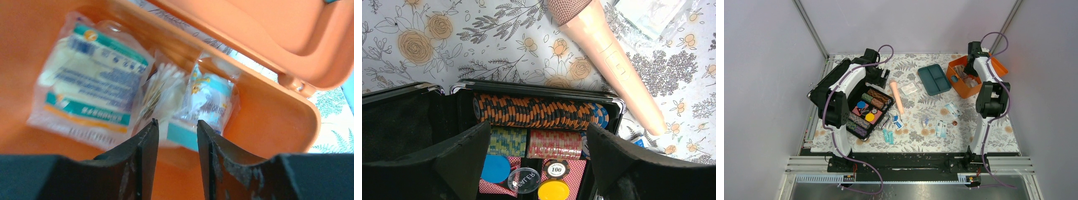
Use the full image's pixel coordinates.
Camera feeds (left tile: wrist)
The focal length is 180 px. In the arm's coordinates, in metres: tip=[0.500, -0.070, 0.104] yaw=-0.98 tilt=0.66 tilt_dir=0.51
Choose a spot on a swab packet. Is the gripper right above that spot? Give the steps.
Swab packet: pixel (162, 89)
Spot straight below the gripper: (175, 110)
Gap right in the picture ~ -0.014 m
Gap up in the picture ~ 0.020 m
Picture right, in the arm's axes = (cos(yaw), sin(yaw)) = (cos(-0.98), sin(-0.98)) = (0.557, -0.830)
Picture up, in the arm's axes = (-sin(yaw), cos(yaw)) = (0.830, 0.557)
Move = gap right * picture right + gap up * picture up = -0.014 * (0.557, -0.830) + 0.020 * (0.830, 0.557) = (0.009, 0.023) m
Goal = tip + move = (0.500, -0.070) + (0.009, 0.023) = (0.509, -0.047) m
Distance to move = sqrt(0.009**2 + 0.023**2) = 0.025 m
Lined up (within 0.02 m)? 0.025 >= 0.02, so no
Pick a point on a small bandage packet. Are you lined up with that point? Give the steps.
Small bandage packet: pixel (210, 102)
Spot straight below the gripper: (175, 110)
Gap right in the picture ~ 0.039 m
Gap up in the picture ~ 0.008 m
Picture right, in the arm's axes = (cos(yaw), sin(yaw)) = (cos(-0.98), sin(-0.98)) = (0.557, -0.830)
Picture up, in the arm's axes = (-sin(yaw), cos(yaw)) = (0.830, 0.557)
Move = gap right * picture right + gap up * picture up = 0.039 * (0.557, -0.830) + 0.008 * (0.830, 0.557) = (0.028, -0.028) m
Goal = tip + move = (0.500, -0.070) + (0.028, -0.028) = (0.528, -0.098) m
Distance to move = sqrt(0.028**2 + (-0.028)**2) = 0.040 m
Lined up (within 0.02 m)? 0.040 >= 0.02, so no
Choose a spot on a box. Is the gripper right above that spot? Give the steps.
Box: pixel (267, 112)
Spot straight below the gripper: (175, 110)
Gap right in the picture ~ 0.089 m
Gap up in the picture ~ 0.002 m
Picture right, in the arm's axes = (cos(yaw), sin(yaw)) = (cos(-0.98), sin(-0.98)) = (0.557, -0.830)
Picture up, in the arm's axes = (-sin(yaw), cos(yaw)) = (0.830, 0.557)
Move = gap right * picture right + gap up * picture up = 0.089 * (0.557, -0.830) + 0.002 * (0.830, 0.557) = (0.051, -0.073) m
Goal = tip + move = (0.500, -0.070) + (0.051, -0.073) = (0.551, -0.143) m
Distance to move = sqrt(0.051**2 + (-0.073)**2) = 0.089 m
Lined up (within 0.02 m)? 0.089 >= 0.02, so no
